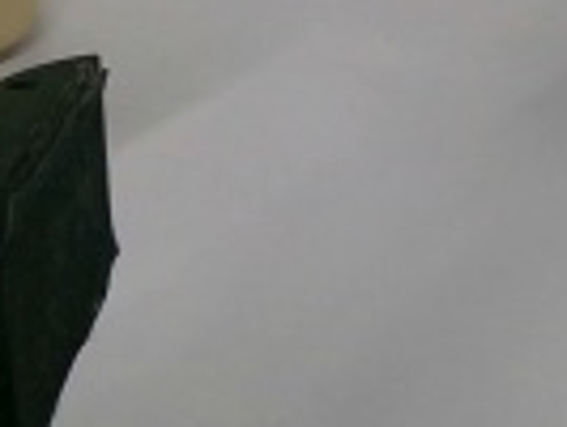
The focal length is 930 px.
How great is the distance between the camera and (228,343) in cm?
21.8

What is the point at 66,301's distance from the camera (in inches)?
3.66

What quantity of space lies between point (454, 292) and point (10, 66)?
0.145 metres

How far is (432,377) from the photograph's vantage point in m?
0.212

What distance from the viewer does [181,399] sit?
0.209 metres

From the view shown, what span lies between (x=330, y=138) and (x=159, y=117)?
4.8cm

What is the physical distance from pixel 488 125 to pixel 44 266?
19.4 centimetres

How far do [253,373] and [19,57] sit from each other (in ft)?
0.414

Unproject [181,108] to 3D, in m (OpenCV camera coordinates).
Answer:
(-0.029, -0.030, 0.263)

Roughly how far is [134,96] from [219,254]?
0.201 feet

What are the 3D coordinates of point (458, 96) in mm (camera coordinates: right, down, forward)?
(51, -34, 267)

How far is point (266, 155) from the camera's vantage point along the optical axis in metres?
0.253

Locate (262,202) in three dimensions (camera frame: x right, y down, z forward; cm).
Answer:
(-0.5, -0.3, 24.2)

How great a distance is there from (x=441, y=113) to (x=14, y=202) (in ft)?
0.651

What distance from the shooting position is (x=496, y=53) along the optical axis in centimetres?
27.8

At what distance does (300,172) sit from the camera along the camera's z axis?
0.249 meters

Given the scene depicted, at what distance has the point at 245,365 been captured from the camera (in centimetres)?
21.4

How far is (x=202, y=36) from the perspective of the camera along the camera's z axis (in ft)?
0.924
